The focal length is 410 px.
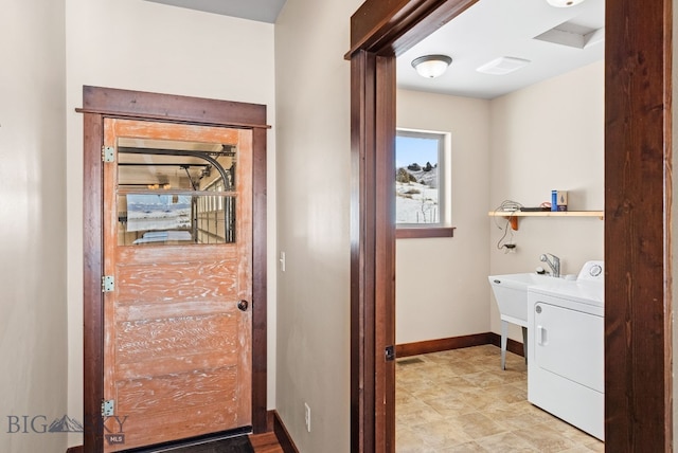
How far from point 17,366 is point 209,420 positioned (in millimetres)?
1429

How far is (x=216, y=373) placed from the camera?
8.68 feet

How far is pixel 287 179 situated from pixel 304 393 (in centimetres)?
122

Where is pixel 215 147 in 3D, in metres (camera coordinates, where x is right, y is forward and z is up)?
(-0.80, 2.65, 0.51)

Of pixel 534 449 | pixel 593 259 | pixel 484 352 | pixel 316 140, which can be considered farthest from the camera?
pixel 484 352

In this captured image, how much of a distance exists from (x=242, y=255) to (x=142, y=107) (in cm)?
108

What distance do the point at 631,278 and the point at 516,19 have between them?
7.53 ft

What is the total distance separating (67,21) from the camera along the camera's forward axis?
7.58ft

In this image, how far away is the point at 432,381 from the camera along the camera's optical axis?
3.48 m

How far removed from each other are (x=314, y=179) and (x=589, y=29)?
2.14 metres

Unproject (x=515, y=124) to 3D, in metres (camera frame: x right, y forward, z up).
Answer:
(1.72, 4.00, 1.00)

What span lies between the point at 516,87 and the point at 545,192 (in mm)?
1052

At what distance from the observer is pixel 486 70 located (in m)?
3.36

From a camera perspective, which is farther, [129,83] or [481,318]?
[481,318]

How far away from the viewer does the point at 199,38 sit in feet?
8.50

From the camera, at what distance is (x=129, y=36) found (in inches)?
96.1

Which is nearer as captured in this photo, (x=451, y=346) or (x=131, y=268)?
(x=131, y=268)

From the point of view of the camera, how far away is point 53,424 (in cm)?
201

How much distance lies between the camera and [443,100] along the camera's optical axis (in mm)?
4168

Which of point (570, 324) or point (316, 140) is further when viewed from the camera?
point (570, 324)

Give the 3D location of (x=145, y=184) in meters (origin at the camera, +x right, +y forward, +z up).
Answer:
(-1.17, 2.49, 0.25)

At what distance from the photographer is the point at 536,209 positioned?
11.4ft

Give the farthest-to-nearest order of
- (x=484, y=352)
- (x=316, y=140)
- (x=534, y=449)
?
(x=484, y=352), (x=534, y=449), (x=316, y=140)
